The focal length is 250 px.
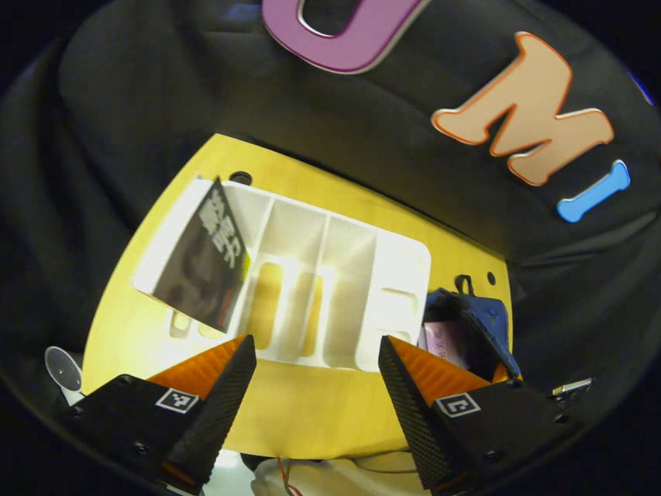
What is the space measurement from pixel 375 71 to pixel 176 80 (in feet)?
1.193

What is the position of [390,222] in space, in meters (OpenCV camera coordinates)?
(0.161, -0.078, 0.641)

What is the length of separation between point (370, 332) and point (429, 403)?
0.848ft

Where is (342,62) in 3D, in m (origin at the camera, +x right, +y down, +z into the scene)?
(0.020, -0.306, 0.265)

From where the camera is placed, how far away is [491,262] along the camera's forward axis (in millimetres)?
774

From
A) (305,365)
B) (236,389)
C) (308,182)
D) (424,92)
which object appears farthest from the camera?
(308,182)

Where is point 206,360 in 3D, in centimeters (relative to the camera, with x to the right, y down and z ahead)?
(-6.4, 6.8, 10.6)

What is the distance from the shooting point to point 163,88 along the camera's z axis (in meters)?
0.298

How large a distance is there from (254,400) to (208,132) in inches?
25.51

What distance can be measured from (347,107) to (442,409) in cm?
45.0

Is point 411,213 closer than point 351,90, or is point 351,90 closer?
point 351,90

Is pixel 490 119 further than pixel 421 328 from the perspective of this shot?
No

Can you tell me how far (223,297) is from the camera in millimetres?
333

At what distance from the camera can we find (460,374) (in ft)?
0.312

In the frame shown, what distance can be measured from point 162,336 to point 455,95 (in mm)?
661

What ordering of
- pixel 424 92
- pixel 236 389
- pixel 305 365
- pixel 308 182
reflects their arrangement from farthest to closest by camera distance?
pixel 308 182 → pixel 305 365 → pixel 424 92 → pixel 236 389

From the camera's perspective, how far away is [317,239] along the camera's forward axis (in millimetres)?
407

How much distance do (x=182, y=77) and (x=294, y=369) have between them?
665 millimetres

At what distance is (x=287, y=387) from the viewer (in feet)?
1.282

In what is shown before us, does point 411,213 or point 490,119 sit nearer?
point 490,119

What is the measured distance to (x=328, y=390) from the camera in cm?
41.0

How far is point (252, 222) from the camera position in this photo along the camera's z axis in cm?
37.0

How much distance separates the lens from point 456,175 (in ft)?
1.523
